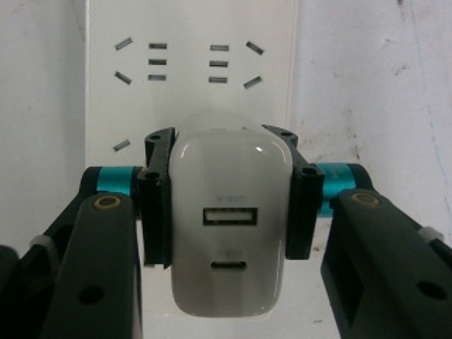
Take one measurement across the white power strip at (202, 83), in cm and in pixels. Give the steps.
Real size: about 8.5 cm
Edge pixels: (86, 83), (291, 83)
Size in pixels = 291 - 86 = 205 px
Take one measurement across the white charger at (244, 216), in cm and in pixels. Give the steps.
Real size: about 3.3 cm
Edge pixels: (173, 216), (287, 216)
Size in pixels = 287 - 173 = 114 px
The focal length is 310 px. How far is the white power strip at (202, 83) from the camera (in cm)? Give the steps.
Distance from the camera = focal length * real size / size in pixels = 310 * 8.5 / 205 = 12.9 cm
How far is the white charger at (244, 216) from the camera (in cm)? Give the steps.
Distance from the camera = focal length * real size / size in pixels = 310 * 3.3 / 114 = 9.0 cm
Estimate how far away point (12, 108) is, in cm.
16.2
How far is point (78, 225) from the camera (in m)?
0.069
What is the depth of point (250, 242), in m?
0.091
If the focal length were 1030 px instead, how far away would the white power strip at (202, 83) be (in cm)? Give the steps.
Distance from the camera = focal length * real size / size in pixels = 1030 * 8.5 / 205 = 42.7 cm
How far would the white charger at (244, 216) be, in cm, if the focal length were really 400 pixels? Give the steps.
Distance from the camera = focal length * real size / size in pixels = 400 * 3.3 / 114 = 11.6 cm
